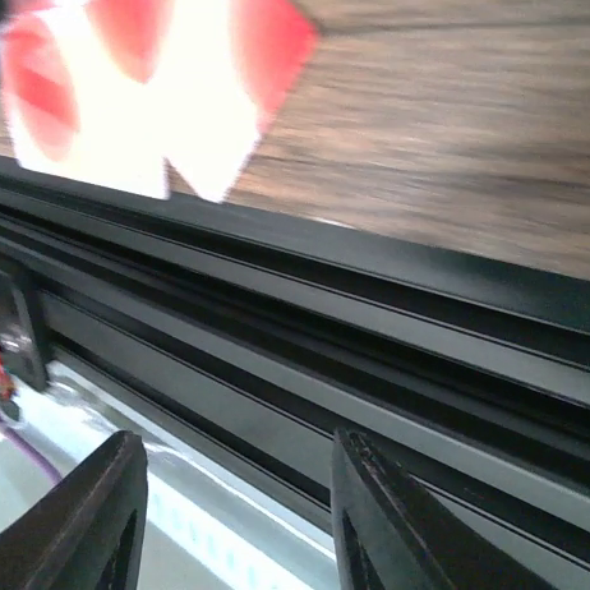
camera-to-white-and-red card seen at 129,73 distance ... 14.2 cm
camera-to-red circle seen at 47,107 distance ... 17.5 cm
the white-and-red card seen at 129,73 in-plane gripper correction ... left 3.2 cm, up 6.6 cm
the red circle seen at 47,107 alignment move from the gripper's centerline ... left 6.8 cm, up 5.4 cm
